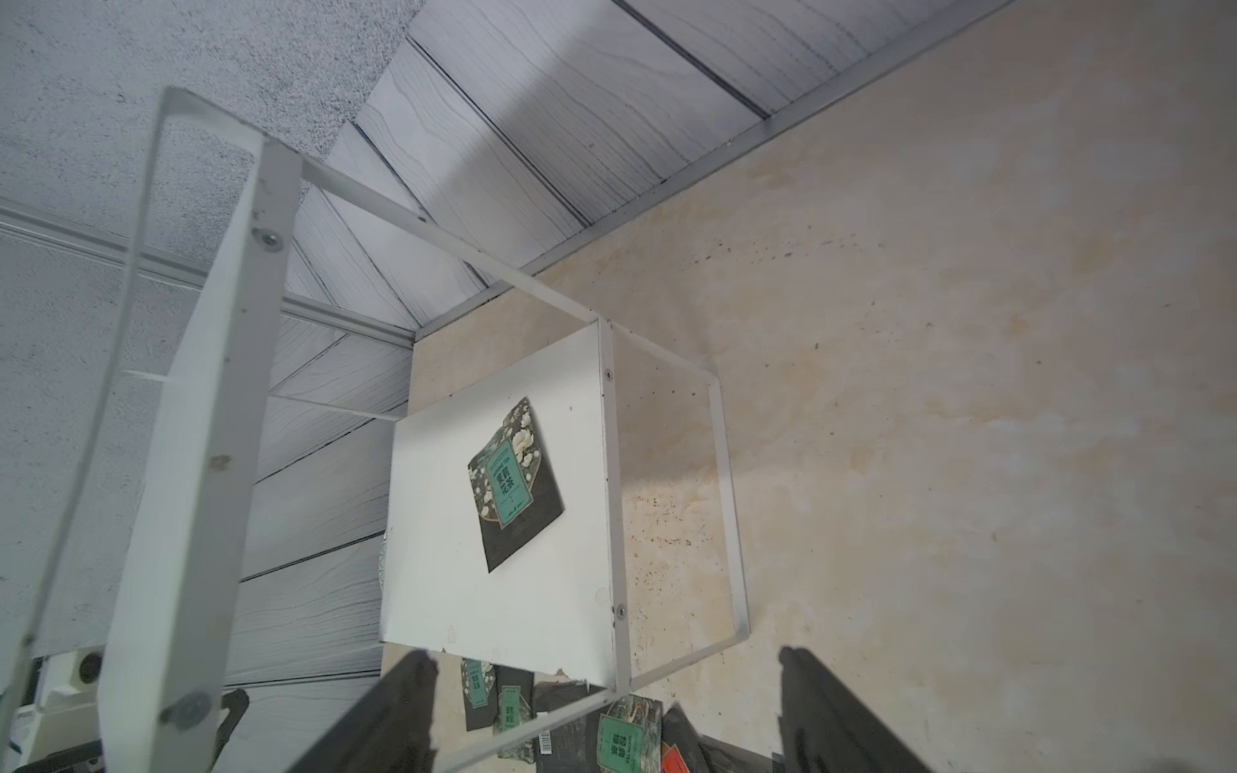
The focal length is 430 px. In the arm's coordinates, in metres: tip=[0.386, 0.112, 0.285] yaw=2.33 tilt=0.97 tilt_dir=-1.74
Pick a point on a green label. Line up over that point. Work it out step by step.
Green label: at (515, 492)
Where the gripper would land: (875, 577)
Offset right in the image ≈ -0.180 m
Offset up in the image ≈ 0.049 m
Image right, in the arm's axes = (cos(yaw), sin(yaw)) = (cos(2.33), sin(2.33)) = (-0.688, 0.725)
Image up, in the arm's axes = (-sin(yaw), cos(yaw)) = (-0.725, -0.688)
Move = offset right × image right + offset up × image up = -0.180 × (-0.688, 0.725) + 0.049 × (-0.725, -0.688) = (0.088, -0.164) m
New position = tip + move = (0.386, 0.112) + (0.088, -0.164) = (0.474, -0.052) m
Length of the move = √(0.088² + (-0.164)²) = 0.186 m
Already lined up (within 0.02 m)? 0.186 ≥ 0.02, so no
